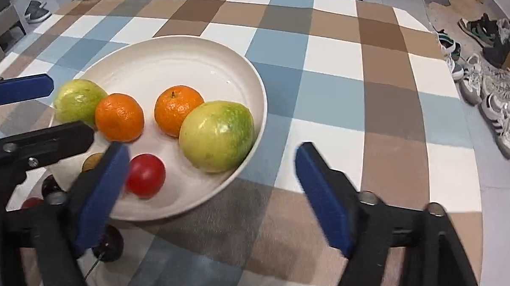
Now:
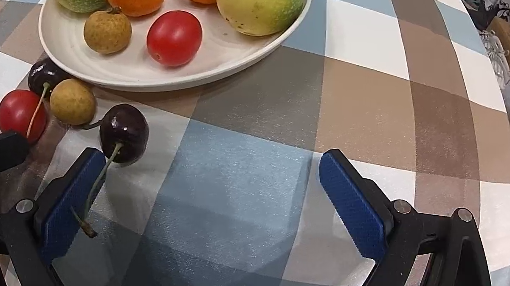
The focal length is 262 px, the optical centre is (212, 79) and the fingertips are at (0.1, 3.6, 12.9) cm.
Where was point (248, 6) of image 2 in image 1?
[201, 155]
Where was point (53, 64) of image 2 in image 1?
[55, 182]
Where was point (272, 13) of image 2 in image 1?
[221, 160]
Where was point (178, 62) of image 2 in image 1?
[146, 195]
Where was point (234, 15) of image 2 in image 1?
[191, 160]
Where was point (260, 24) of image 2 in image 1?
[212, 167]
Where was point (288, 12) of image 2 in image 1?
[235, 157]
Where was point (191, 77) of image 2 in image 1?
[153, 212]
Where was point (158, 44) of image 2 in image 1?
[131, 180]
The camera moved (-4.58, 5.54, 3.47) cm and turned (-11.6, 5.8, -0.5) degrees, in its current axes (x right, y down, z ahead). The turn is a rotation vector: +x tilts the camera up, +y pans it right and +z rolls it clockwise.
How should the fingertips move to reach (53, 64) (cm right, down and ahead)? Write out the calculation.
Match in image 1: (55, 182)
Lens distortion: too large to triangulate
Depth by eye ≈ 13.4 cm
Right of the camera ≈ -9.4 cm
Down from the camera ≈ -0.9 cm
From the fingertips = (right, down, depth) - fingertips = (-9.4, -0.9, 13.4) - (0.1, 3.6, 12.9) = (-9.5, -4.5, 0.5) cm
If I closed now, would that point be between the fingertips? no
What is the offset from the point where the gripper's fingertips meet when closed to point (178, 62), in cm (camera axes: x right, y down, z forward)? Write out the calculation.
Match in image 1: (146, 195)
Lens distortion: too large to triangulate
Depth by eye ≈ 14.0 cm
Right of the camera = (x - centre x) · depth / focal length = (178 - 212) · 14.0 / 262 = -1.8 cm
Down from the camera = (y - centre y) · depth / focal length = (62 - 79) · 14.0 / 262 = -0.9 cm
From the fingertips = (right, down, depth) - fingertips = (-1.8, -0.9, 14.0) - (0.1, 3.6, 12.9) = (-1.9, -4.5, 1.1) cm
If I closed now, would that point be between the fingertips? no
